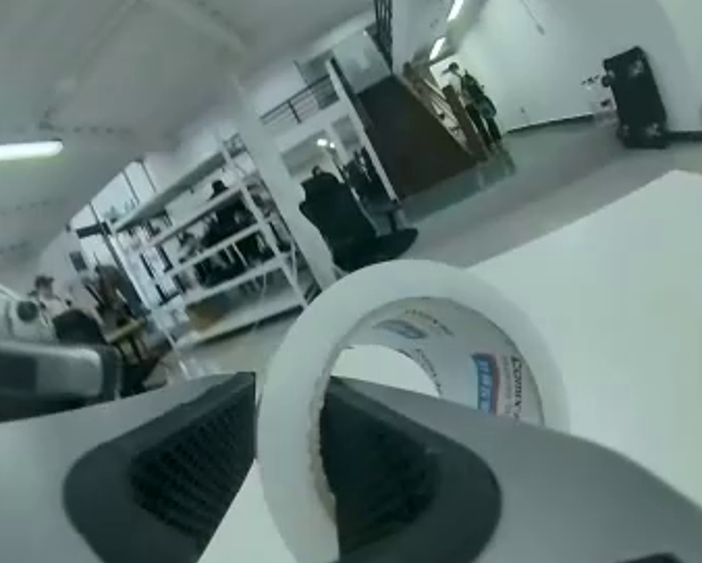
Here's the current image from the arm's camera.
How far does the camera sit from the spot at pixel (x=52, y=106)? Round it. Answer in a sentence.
The depth at the spot at pixel (x=52, y=106) is 1.5 metres.

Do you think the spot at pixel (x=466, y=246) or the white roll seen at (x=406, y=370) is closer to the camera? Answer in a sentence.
Weighing the spot at pixel (x=466, y=246) against the white roll seen at (x=406, y=370) for camera distance, the nearer is the white roll seen at (x=406, y=370).

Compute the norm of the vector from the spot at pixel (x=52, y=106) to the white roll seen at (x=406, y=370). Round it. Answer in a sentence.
The vector from the spot at pixel (x=52, y=106) to the white roll seen at (x=406, y=370) has a length of 3.0 metres.

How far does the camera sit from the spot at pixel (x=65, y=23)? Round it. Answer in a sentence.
Looking through the camera, the spot at pixel (x=65, y=23) is about 0.9 metres away.

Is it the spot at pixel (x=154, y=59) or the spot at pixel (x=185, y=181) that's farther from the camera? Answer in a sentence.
Of the spot at pixel (x=154, y=59) and the spot at pixel (x=185, y=181), the one farther from the camera is the spot at pixel (x=185, y=181).

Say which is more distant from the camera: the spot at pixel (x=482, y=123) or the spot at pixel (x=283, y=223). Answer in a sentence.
Between the spot at pixel (x=283, y=223) and the spot at pixel (x=482, y=123), the one that lies farther from the camera is the spot at pixel (x=482, y=123).

